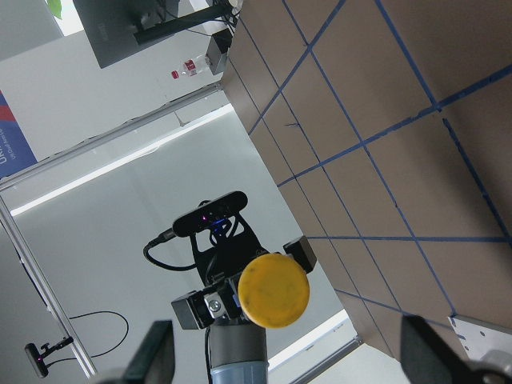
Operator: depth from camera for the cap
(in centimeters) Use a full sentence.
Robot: The range from the camera to the cap is 19.7 centimeters.
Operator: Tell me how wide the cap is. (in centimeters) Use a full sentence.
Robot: The cap is roughly 3.9 centimeters across.
